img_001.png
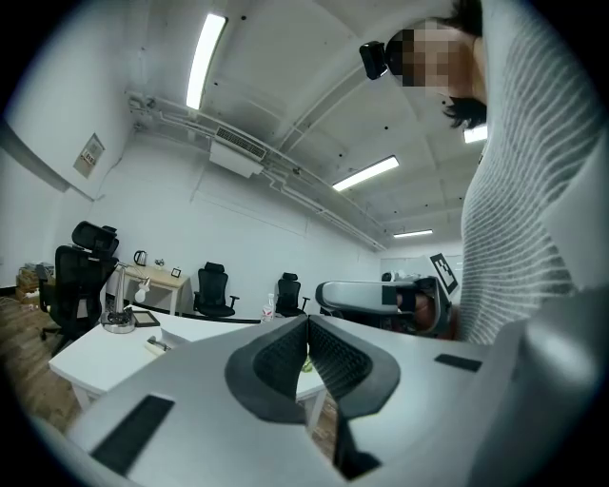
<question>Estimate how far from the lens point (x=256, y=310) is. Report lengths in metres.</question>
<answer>Around 2.65 m.</answer>
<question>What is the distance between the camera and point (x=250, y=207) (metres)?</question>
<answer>Around 2.82 m.</answer>
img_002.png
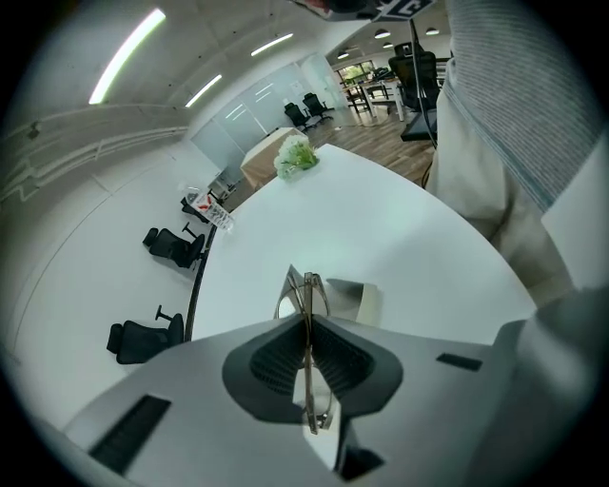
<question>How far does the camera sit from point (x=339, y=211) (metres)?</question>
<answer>Around 0.26 m.</answer>
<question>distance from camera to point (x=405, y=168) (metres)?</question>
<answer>Its depth is about 1.17 m.</answer>
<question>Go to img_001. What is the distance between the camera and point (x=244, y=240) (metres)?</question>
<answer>Its depth is about 2.67 m.</answer>
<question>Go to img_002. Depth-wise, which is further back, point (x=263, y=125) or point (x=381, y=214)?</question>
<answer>Point (x=263, y=125) is the more distant one.</answer>
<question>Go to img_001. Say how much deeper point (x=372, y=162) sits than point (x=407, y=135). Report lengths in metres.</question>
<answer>Estimated 0.82 m.</answer>
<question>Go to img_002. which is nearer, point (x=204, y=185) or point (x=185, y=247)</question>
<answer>Point (x=185, y=247), I think.</answer>
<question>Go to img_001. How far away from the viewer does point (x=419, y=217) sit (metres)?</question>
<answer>4.03 m from the camera.</answer>
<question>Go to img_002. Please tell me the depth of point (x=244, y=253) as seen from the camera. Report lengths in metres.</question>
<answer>Close to 0.36 m.</answer>
